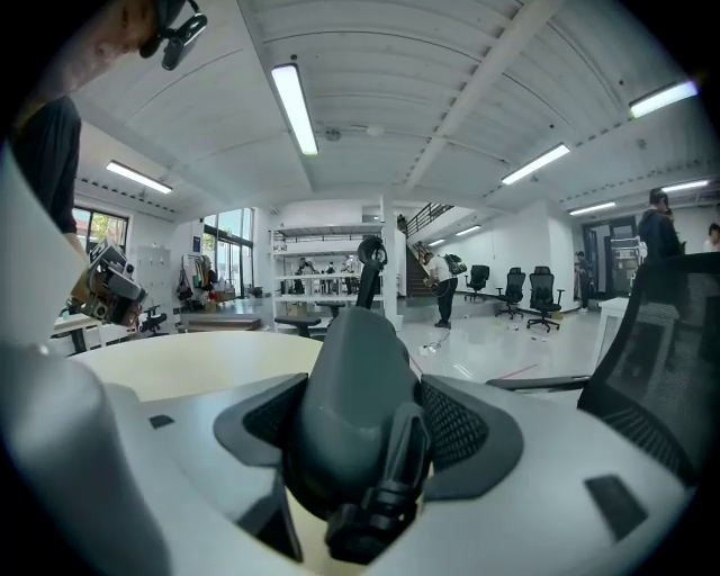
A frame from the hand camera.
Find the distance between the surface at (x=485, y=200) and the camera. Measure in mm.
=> 3299mm
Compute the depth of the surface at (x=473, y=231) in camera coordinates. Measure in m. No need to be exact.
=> 4.78m
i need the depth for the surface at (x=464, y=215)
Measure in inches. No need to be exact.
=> 160in
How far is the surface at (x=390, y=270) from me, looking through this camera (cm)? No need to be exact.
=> 319cm
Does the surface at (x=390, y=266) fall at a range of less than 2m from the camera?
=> no
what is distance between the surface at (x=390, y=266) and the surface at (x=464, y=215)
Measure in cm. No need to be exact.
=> 293cm
